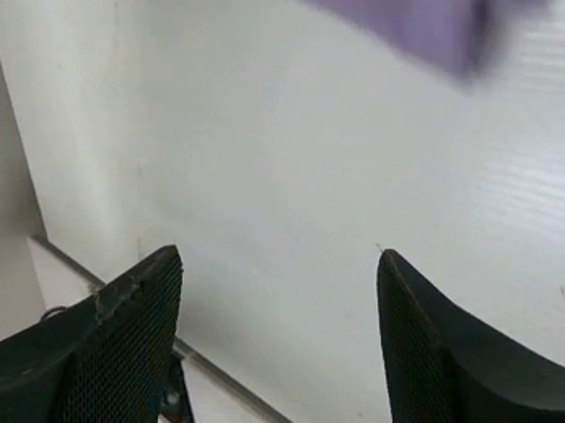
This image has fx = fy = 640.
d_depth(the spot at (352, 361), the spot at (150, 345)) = 27.9cm
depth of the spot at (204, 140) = 44.3cm
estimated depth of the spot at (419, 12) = 26.1cm
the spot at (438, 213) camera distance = 30.1cm
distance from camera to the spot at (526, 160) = 25.4cm
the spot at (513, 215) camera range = 26.8cm
